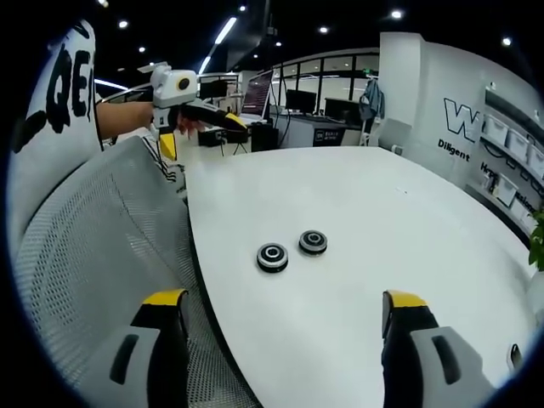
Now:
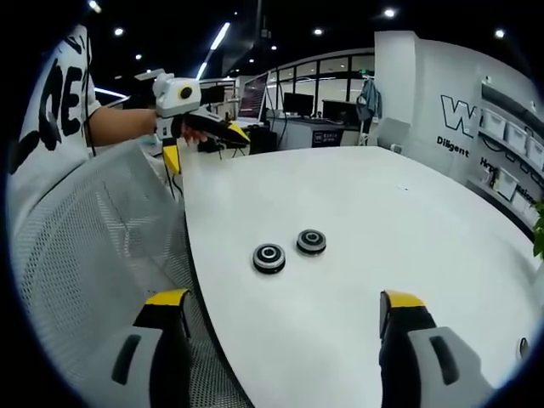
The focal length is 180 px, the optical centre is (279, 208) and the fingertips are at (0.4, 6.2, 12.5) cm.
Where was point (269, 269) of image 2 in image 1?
[272, 268]
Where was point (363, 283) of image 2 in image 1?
[363, 284]
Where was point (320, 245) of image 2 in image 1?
[321, 245]
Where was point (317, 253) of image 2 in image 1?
[318, 254]
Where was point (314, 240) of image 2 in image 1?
[316, 240]
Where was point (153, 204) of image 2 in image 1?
[157, 201]
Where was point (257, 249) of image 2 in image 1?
[260, 248]
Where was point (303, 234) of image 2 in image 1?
[305, 234]
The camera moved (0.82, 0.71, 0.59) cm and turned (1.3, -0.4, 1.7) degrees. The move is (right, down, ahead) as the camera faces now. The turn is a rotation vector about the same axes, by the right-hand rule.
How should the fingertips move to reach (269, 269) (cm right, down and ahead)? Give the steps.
Match in image 1: (272, 268)
Lens distortion: small
Without the rotation = (272, 268) rotated by (-1.3, 0.4, -1.7) degrees = (275, 273)
Parallax in x = 275 − 269 = 6 px, too small to triangulate
Depth ≈ 21.9 cm
Right of the camera ≈ -1.3 cm
Down from the camera ≈ 7.7 cm
Offset = (right, down, depth) − fingertips = (-1.3, 7.7, 21.9) − (0.4, 6.2, 12.5) = (-1.7, 1.5, 9.4) cm
Would the fingertips close on that exact spot? no
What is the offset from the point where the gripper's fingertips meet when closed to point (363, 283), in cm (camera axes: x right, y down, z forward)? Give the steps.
Match in image 1: (363, 284)
Lens distortion: too large to triangulate
Depth ≈ 20.8 cm
Right of the camera ≈ 11.2 cm
Down from the camera ≈ 10.0 cm
Offset = (right, down, depth) − fingertips = (11.2, 10.0, 20.8) − (0.4, 6.2, 12.5) = (10.8, 3.8, 8.3) cm
Would the fingertips close on that exact spot? no
